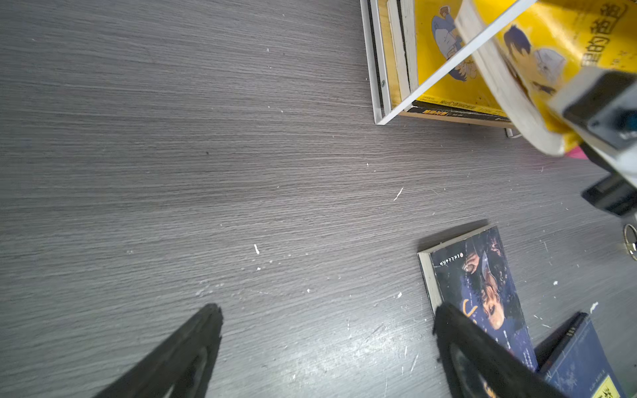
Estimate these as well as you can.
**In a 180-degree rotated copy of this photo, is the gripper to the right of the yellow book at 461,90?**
yes

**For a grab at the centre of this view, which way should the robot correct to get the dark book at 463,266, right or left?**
right

